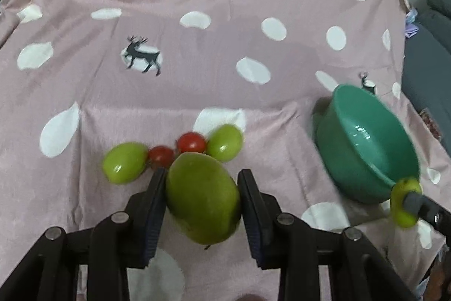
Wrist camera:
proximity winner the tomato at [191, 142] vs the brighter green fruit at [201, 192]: The brighter green fruit.
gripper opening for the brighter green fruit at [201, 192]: 32 millimeters.
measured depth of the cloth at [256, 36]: 498 millimeters.
